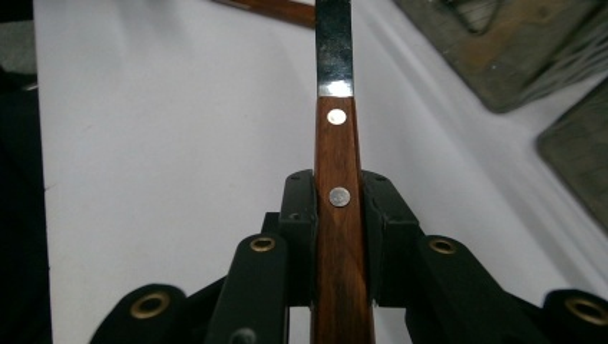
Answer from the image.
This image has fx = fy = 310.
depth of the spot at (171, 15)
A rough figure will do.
The camera is 25 cm from the spot at (171, 15).
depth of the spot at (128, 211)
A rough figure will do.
The camera is 18 cm from the spot at (128, 211).
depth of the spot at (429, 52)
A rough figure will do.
The camera is 20 cm from the spot at (429, 52).
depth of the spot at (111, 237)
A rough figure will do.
The camera is 17 cm from the spot at (111, 237).
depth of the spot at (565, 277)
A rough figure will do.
The camera is 14 cm from the spot at (565, 277).
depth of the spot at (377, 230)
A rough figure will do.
The camera is 7 cm from the spot at (377, 230).
